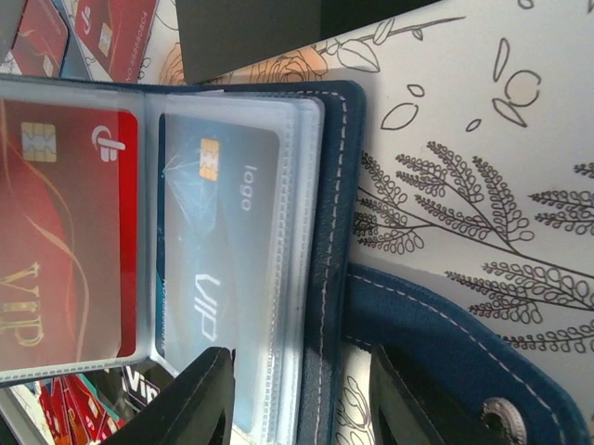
How far does the hand need to go straight ahead to be even with the blue VIP credit card near [219, 157]? Use metres. Format: JSON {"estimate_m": 0.028}
How far sideways must you move the gripper to be aligned with the blue VIP credit card near [219, 157]? Use metres. Format: JSON Count right as positive. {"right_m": -0.023}
